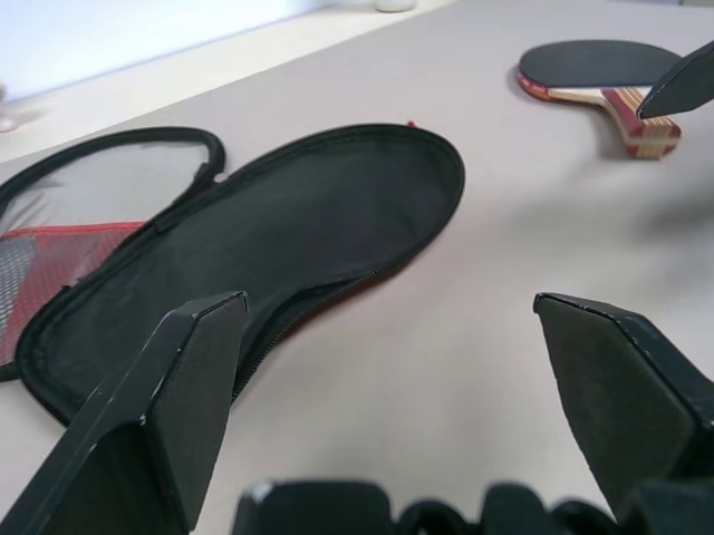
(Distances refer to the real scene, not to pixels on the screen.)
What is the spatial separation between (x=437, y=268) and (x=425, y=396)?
0.081 metres

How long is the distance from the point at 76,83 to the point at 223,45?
0.690ft

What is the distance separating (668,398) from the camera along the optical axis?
0.204 feet

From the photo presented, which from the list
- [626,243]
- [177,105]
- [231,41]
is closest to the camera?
[626,243]

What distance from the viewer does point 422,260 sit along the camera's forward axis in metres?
0.251

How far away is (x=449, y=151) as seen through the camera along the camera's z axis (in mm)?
320

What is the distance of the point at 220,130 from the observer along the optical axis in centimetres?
41.6

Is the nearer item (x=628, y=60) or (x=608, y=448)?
(x=608, y=448)

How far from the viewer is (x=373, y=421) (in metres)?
0.183

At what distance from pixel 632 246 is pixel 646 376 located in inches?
8.26

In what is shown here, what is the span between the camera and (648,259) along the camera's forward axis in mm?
235

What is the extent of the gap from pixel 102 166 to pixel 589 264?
395 mm

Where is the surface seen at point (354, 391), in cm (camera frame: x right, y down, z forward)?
(-0.1, 5.4, 19.4)

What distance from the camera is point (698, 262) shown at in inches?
9.05

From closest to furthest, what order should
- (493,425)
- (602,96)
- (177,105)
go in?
1. (493,425)
2. (602,96)
3. (177,105)

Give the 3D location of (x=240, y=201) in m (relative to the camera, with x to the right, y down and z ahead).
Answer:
(-0.083, -0.050, 0.316)

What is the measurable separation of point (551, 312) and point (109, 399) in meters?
0.088

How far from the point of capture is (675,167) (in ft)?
0.962

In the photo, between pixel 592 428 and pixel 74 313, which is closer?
pixel 592 428

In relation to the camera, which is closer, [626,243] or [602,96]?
[626,243]

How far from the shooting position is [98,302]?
25.6 cm

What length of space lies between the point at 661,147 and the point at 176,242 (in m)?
0.335

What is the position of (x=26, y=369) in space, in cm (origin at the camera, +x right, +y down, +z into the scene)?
(-16.7, 5.0, 22.0)
